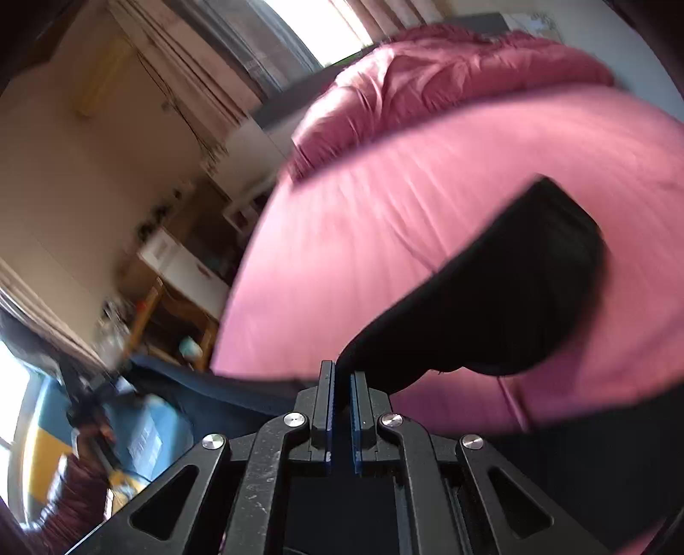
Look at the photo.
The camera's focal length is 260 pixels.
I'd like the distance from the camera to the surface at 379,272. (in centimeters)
The camera sees the surface at 379,272 at a depth of 40.2 centimeters.
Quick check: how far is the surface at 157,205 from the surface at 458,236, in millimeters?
The Euclidean distance from the surface at 157,205 to the surface at 458,236 measures 2436 millimeters.
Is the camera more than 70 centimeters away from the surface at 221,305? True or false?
true
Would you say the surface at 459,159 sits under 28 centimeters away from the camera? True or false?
false
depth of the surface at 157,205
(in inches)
The camera sees the surface at 157,205 at a depth of 72.0 inches.
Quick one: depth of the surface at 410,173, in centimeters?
The distance between the lens and the surface at 410,173 is 54.9 centimeters.
